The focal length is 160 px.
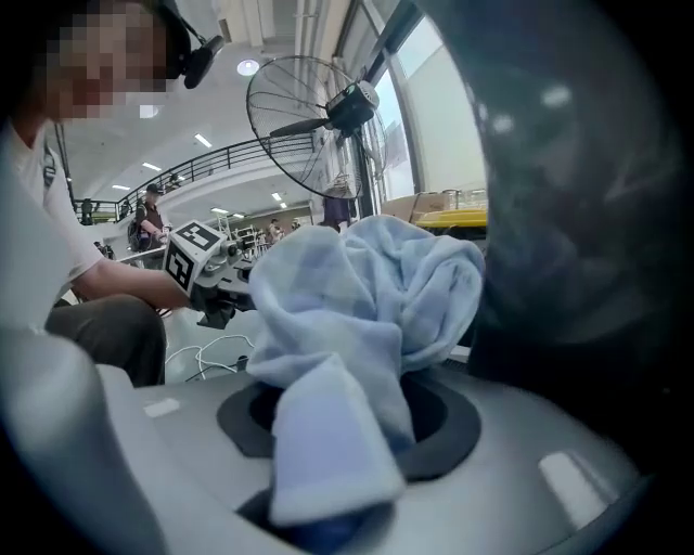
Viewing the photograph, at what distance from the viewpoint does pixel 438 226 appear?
465 millimetres

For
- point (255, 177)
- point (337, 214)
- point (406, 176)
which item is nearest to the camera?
point (406, 176)

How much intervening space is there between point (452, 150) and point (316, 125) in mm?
1036

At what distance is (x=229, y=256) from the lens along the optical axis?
0.724 ft

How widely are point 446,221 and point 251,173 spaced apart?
200.37 inches

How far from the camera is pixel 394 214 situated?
1078 millimetres

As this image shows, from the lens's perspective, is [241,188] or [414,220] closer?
[414,220]

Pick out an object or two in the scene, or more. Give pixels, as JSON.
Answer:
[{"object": "cloth", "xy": [357, 315]}]

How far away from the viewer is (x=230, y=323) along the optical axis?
1100mm

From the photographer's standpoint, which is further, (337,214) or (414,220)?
(337,214)

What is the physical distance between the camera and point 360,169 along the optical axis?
0.590 m

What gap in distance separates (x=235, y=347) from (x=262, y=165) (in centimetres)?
478.9

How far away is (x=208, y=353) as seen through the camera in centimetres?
75.2

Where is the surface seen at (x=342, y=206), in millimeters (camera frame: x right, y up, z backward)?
(-46, 1305, -2978)

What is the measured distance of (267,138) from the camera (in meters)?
0.430

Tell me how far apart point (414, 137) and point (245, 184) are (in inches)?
182.95

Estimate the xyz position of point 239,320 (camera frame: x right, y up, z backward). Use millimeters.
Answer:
(-826, -353, -1139)

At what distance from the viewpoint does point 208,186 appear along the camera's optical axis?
3.481 m
